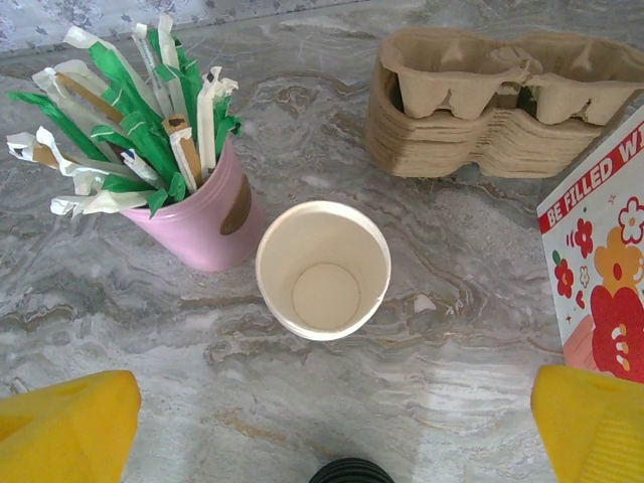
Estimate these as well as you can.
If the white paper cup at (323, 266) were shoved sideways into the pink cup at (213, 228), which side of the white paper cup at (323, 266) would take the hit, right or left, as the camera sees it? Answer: left
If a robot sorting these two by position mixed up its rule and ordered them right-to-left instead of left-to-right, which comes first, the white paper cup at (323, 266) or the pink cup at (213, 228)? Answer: the white paper cup
